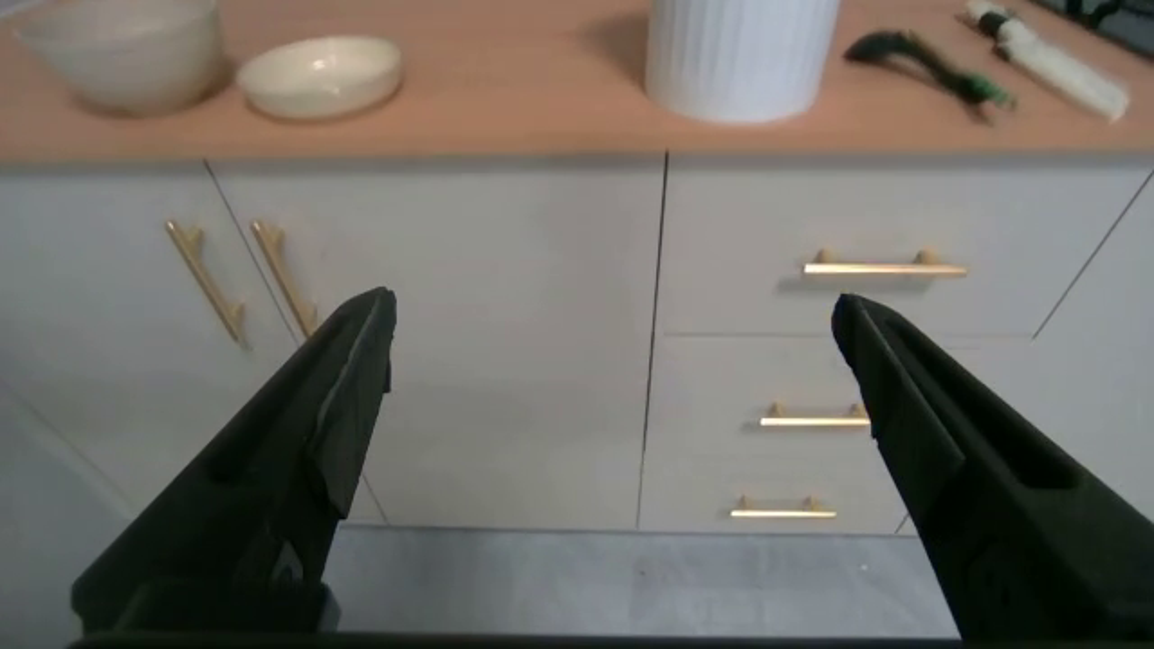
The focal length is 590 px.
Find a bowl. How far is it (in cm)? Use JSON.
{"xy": [302, 96], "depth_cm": 43.4}
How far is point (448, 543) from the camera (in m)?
0.971
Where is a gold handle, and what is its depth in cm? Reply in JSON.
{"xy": [186, 237], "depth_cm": 51.5}
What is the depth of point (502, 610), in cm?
90.1
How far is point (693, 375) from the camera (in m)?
0.634
